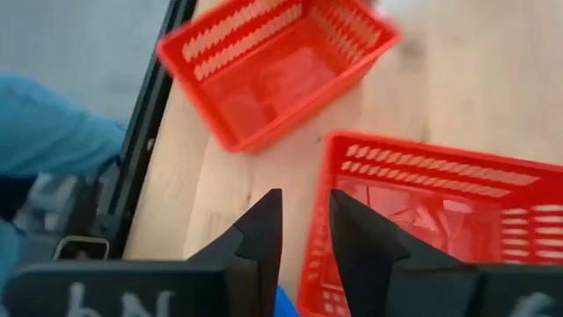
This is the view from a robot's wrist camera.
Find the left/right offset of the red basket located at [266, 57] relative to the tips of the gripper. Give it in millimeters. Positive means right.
-25
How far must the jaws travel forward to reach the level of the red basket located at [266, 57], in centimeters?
19.9
